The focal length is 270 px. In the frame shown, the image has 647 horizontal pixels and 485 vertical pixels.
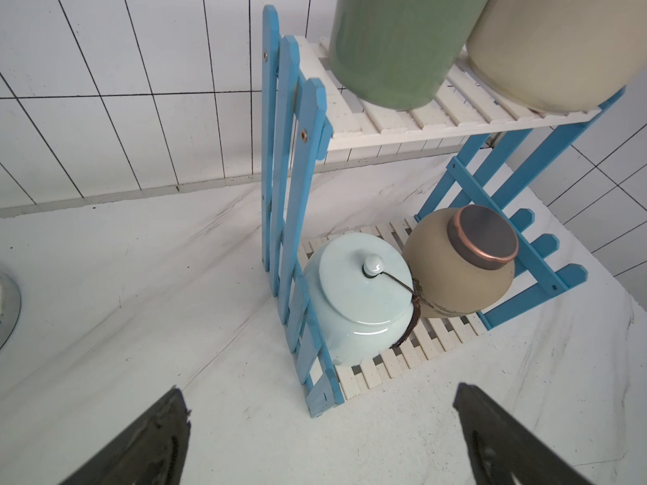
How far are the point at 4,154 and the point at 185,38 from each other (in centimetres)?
25.8

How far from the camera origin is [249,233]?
1.373 feet

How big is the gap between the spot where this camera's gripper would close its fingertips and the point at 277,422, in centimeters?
25.2

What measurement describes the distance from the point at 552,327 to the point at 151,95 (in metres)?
0.687

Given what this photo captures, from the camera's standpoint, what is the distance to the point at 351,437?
1.020ft

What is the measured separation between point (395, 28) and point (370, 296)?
189mm

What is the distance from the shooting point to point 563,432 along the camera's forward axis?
1.222ft

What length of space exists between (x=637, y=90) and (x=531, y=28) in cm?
54.9

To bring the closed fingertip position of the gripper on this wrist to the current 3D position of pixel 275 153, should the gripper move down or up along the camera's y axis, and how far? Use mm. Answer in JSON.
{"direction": "up", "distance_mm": 113}

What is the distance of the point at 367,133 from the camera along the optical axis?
156 millimetres

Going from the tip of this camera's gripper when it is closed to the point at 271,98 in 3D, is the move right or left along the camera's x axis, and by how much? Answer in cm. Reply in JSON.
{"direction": "left", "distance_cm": 3.5}

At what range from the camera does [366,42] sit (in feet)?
0.483

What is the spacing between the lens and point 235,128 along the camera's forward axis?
0.425m

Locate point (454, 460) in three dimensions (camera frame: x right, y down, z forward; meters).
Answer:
(0.153, 0.240, 0.324)

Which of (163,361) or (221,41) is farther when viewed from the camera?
(221,41)

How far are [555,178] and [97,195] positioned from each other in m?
0.897

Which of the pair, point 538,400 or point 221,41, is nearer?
point 221,41

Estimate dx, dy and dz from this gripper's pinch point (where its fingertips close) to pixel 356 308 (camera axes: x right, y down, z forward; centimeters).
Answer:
(3.3, 0.5, 15.0)

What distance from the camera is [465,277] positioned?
0.296 metres

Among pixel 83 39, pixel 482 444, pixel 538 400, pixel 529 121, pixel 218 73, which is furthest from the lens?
pixel 538 400

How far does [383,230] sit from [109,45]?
423mm

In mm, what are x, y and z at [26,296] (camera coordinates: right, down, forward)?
(-347, 58, 306)

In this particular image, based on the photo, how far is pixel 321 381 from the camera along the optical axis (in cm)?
22.0

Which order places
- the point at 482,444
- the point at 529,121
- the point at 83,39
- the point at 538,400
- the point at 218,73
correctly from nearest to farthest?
the point at 482,444, the point at 529,121, the point at 83,39, the point at 218,73, the point at 538,400

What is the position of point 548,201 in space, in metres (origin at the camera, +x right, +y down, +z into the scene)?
(0.523, -0.090, 0.650)

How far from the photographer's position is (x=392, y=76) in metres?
0.154

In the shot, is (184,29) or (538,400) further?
(538,400)
